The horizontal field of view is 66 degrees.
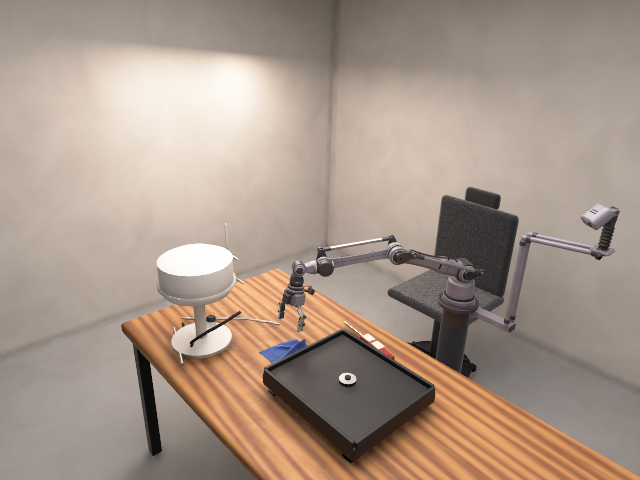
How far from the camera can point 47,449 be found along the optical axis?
7.952ft

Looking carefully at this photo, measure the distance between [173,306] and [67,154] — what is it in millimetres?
1372

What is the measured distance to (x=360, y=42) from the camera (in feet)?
12.663

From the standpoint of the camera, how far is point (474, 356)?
3202 mm

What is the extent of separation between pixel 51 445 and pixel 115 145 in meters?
1.769

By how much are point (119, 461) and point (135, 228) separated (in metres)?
1.581

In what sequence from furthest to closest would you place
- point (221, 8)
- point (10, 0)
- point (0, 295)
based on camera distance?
point (221, 8)
point (0, 295)
point (10, 0)

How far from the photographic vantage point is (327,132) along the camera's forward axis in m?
4.332

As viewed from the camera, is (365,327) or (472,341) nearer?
(365,327)

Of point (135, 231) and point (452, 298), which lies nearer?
point (452, 298)

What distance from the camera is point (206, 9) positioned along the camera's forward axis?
3.265 metres

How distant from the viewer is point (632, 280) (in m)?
2.804

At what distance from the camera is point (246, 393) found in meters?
1.747

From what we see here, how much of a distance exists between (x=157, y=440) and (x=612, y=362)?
2654mm

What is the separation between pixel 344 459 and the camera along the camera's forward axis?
1.490 metres

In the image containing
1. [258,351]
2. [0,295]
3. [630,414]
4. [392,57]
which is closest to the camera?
[258,351]

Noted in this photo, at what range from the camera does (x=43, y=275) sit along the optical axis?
309.8cm

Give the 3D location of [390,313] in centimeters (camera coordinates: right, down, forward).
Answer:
(52.4, 54.7, 366.3)

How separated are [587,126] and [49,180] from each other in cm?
314.9

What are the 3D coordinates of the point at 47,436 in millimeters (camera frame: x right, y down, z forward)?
(-1383, 998, 2500)

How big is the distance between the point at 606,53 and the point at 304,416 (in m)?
2.448

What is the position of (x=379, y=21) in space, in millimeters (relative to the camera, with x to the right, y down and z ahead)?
(444, -1630, 3674)

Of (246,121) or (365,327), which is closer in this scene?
(365,327)
